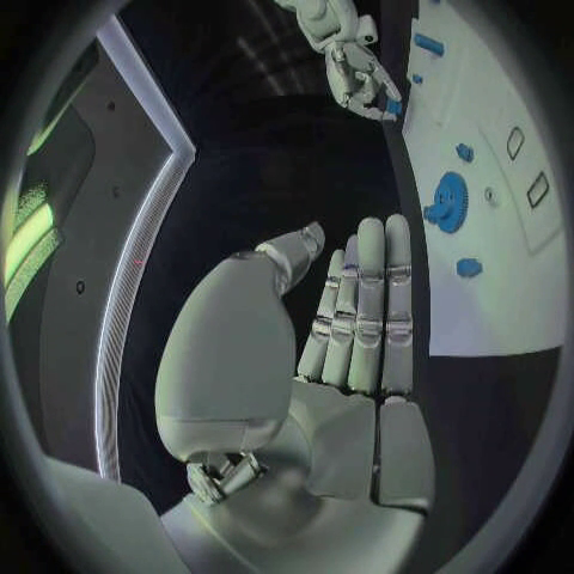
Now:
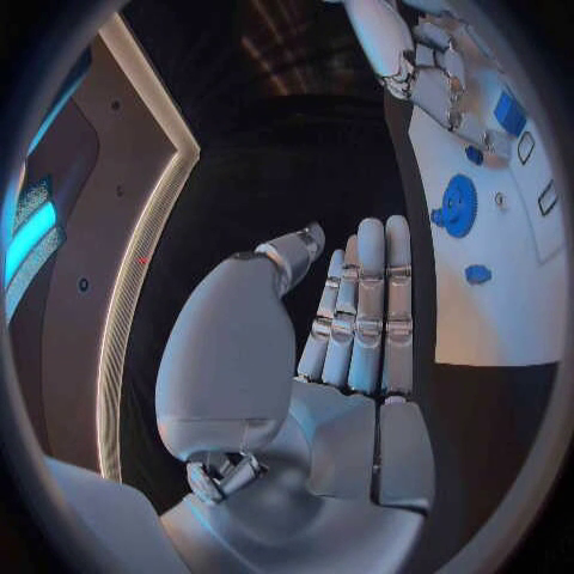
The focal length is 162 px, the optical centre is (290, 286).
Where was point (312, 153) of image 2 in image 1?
[308, 153]
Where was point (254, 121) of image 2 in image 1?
[250, 121]
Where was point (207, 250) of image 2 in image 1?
[204, 250]
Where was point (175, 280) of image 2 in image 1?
[172, 281]
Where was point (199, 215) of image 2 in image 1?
[195, 216]
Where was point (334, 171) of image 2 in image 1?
[330, 171]
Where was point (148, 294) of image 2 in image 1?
[146, 295]
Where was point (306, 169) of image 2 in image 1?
[302, 169]
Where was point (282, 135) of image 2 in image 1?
[278, 136]
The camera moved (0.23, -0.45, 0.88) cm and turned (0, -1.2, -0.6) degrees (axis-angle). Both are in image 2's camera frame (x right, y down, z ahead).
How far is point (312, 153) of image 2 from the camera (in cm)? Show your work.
Match in image 1: (308, 153)
Lens distortion: too large to triangulate
Estimated depth ~ 86.0 cm
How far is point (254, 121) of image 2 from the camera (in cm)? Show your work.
Match in image 1: (250, 121)
Lens distortion: too large to triangulate
Estimated depth ~ 112.0 cm
